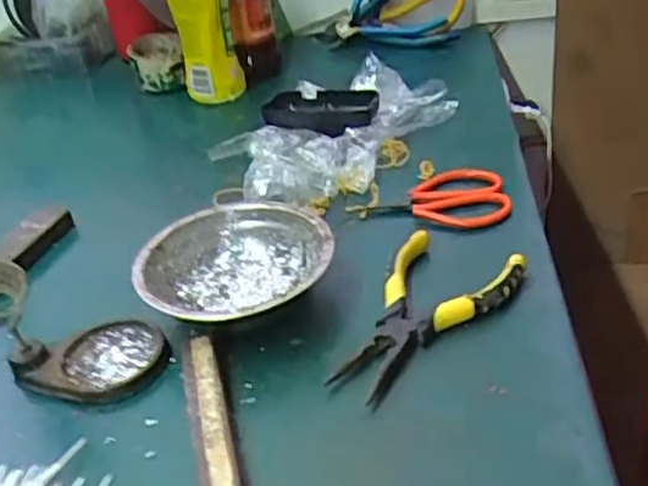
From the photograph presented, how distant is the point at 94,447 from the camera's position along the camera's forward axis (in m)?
0.387

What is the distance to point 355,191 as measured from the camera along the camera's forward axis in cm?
54.9

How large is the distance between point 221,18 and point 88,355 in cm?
39.1

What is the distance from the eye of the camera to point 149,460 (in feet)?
1.229

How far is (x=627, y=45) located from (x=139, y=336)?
58.4cm

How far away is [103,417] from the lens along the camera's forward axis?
406 mm

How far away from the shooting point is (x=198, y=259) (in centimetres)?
49.3

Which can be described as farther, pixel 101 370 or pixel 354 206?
pixel 354 206

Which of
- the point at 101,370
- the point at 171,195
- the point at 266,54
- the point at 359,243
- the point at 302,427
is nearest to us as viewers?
the point at 302,427

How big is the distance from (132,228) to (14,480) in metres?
0.698

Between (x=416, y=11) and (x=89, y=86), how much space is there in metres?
0.410

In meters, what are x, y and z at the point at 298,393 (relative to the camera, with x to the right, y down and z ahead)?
(-0.015, 0.087, 0.400)

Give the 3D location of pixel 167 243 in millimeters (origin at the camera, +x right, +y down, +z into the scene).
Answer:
(-106, 0, 475)

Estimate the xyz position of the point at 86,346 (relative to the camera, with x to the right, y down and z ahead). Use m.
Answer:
(-0.151, 0.065, 0.447)

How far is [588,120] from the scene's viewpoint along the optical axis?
0.823 m

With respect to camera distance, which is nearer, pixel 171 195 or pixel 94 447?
pixel 94 447

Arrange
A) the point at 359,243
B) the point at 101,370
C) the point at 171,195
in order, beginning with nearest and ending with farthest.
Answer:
the point at 101,370
the point at 359,243
the point at 171,195

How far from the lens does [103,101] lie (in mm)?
855

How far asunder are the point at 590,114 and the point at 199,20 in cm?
45.9

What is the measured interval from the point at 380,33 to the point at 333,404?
43.3 centimetres

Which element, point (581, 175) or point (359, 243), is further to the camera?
point (581, 175)

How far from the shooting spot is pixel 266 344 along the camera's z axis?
436 millimetres

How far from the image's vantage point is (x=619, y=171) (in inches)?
37.13
